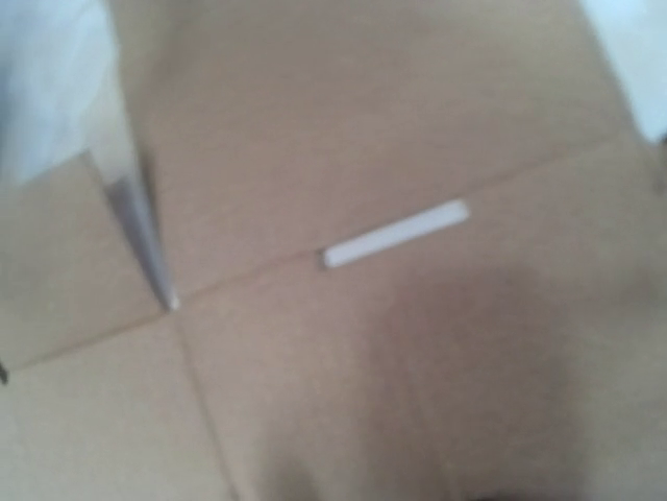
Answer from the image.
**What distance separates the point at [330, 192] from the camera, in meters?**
0.105 meters

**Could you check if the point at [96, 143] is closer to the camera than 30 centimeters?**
yes

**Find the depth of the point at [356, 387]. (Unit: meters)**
0.103 meters

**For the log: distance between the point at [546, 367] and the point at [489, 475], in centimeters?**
2.3 centimeters

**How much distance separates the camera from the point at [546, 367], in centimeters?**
9.2 centimeters

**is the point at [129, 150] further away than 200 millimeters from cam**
no

